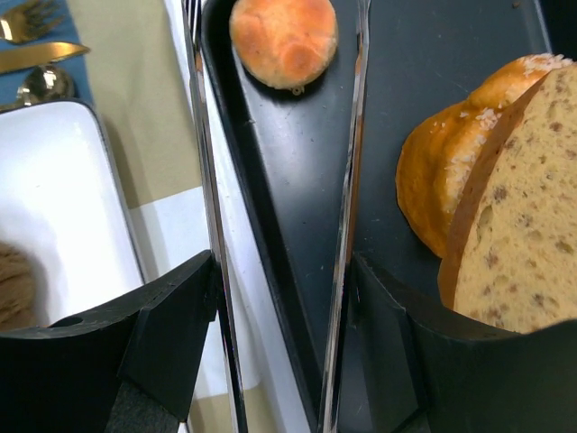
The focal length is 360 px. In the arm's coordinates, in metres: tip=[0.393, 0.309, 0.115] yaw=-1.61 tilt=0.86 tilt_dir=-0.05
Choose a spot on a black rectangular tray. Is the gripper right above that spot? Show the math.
Black rectangular tray: at (435, 49)
Where the gripper would land: (287, 240)
Gap right in the picture ≈ 0.101 m
Gap up in the picture ≈ 0.131 m
Picture right, in the arm's axes = (cos(yaw), sin(yaw)) = (cos(-1.61), sin(-1.61)) = (-0.039, -0.999)
Picture up, in the arm's axes = (-sin(yaw), cos(yaw)) = (0.999, -0.039)
Move = gap right × picture right + gap up × picture up = 0.101 × (-0.039, -0.999) + 0.131 × (0.999, -0.039) = (0.127, -0.106) m
New position = tip + move = (0.393, 0.309) + (0.127, -0.106) = (0.520, 0.203) m
Length of the move = √(0.127² + (-0.106)²) = 0.165 m
Lined up (within 0.02 m)? 0.165 ≥ 0.02, so no
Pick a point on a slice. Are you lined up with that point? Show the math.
Slice: at (508, 274)
Where the gripper would land: (287, 240)
Gap right in the picture ≈ 0.088 m
Gap up in the picture ≈ -0.004 m
Picture right, in the arm's axes = (cos(yaw), sin(yaw)) = (cos(-1.61), sin(-1.61)) = (-0.039, -0.999)
Picture up, in the arm's axes = (-sin(yaw), cos(yaw)) = (0.999, -0.039)
Move = gap right × picture right + gap up × picture up = 0.088 × (-0.039, -0.999) + (-0.004) × (0.999, -0.039) = (-0.007, -0.088) m
New position = tip + move = (0.393, 0.309) + (-0.007, -0.088) = (0.386, 0.221) m
Length of the move = √((-0.007)² + (-0.088)²) = 0.088 m
Lined up (within 0.02 m)? 0.088 ≥ 0.02, so no
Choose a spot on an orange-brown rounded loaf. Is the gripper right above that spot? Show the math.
Orange-brown rounded loaf: at (439, 152)
Where the gripper would land: (287, 240)
Gap right in the picture ≈ 0.080 m
Gap up in the picture ≈ 0.051 m
Picture right, in the arm's axes = (cos(yaw), sin(yaw)) = (cos(-1.61), sin(-1.61)) = (-0.039, -0.999)
Picture up, in the arm's axes = (-sin(yaw), cos(yaw)) = (0.999, -0.039)
Move = gap right × picture right + gap up × picture up = 0.080 × (-0.039, -0.999) + 0.051 × (0.999, -0.039) = (0.048, -0.082) m
New position = tip + move = (0.393, 0.309) + (0.048, -0.082) = (0.441, 0.227) m
Length of the move = √(0.048² + (-0.082)²) = 0.095 m
Lined up (within 0.02 m)? 0.095 ≥ 0.02, so no
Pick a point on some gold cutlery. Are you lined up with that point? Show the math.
Gold cutlery: at (21, 58)
Where the gripper would land: (287, 240)
Gap right in the picture ≈ -0.182 m
Gap up in the picture ≈ 0.123 m
Picture right, in the arm's axes = (cos(yaw), sin(yaw)) = (cos(-1.61), sin(-1.61)) = (-0.039, -0.999)
Picture up, in the arm's axes = (-sin(yaw), cos(yaw)) = (0.999, -0.039)
Move = gap right × picture right + gap up × picture up = -0.182 × (-0.039, -0.999) + 0.123 × (0.999, -0.039) = (0.130, 0.177) m
New position = tip + move = (0.393, 0.309) + (0.130, 0.177) = (0.523, 0.486) m
Length of the move = √(0.130² + 0.177²) = 0.220 m
Lined up (within 0.02 m)? 0.220 ≥ 0.02, so no
